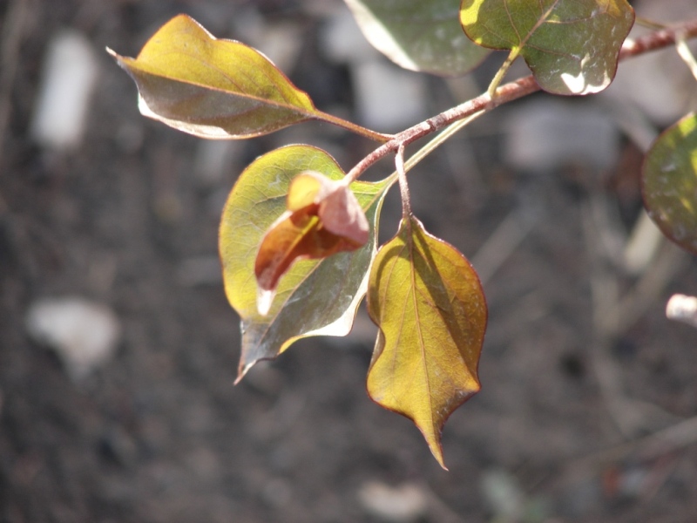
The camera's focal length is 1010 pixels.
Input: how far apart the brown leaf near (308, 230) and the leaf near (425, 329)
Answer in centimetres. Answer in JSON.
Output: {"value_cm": 4.2}
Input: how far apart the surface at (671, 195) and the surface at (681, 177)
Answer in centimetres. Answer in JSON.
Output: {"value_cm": 0.5}
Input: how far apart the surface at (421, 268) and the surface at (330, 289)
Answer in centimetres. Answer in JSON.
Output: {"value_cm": 2.2}
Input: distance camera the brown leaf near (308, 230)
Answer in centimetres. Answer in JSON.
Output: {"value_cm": 19.9}
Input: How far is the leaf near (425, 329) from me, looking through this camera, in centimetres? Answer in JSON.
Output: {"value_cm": 22.5}
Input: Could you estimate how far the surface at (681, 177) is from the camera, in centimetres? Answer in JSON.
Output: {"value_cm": 24.7}
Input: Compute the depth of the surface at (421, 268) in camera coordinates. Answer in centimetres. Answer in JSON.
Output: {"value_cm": 22.4}
